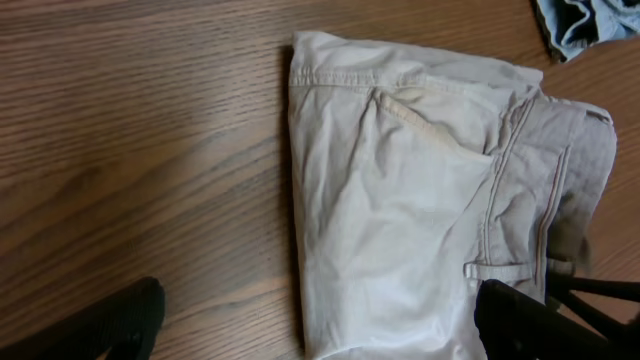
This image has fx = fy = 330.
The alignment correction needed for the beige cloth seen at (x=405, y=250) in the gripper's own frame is 6 cm right and 8 cm down.
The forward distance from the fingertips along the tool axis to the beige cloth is 13 cm.
